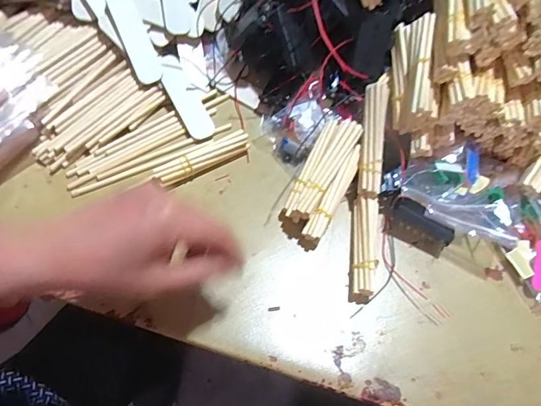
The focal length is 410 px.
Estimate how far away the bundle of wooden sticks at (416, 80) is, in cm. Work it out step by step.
Endpoints: (418, 18), (418, 129)
Real span ≈ 10.3 cm
Span in the image = 129 - 18 = 111 px
Distance from the camera = focal length * real span / span in the image = 410 * 10.3 / 111 = 38.0 cm
